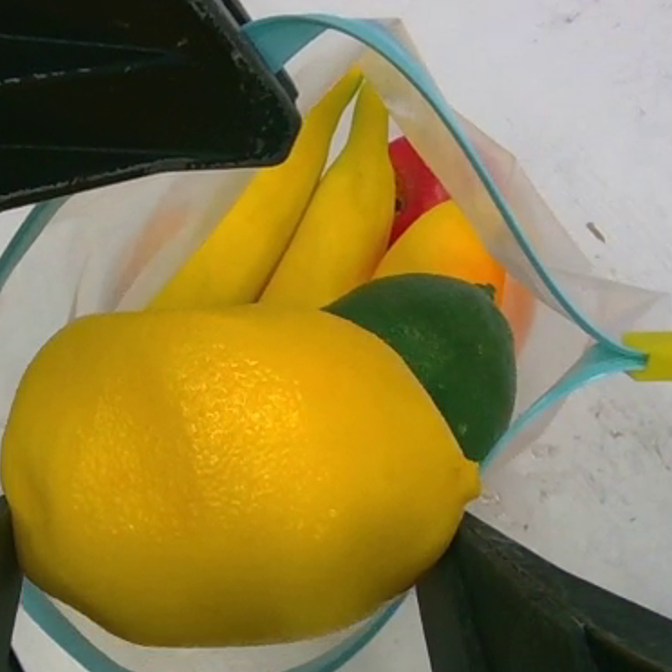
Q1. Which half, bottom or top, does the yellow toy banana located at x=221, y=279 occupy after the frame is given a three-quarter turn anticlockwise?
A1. top

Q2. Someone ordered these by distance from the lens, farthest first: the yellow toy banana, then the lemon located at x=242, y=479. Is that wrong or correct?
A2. correct

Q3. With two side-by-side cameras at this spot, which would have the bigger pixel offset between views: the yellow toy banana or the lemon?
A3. the lemon

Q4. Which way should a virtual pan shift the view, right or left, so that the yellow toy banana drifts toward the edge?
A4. right

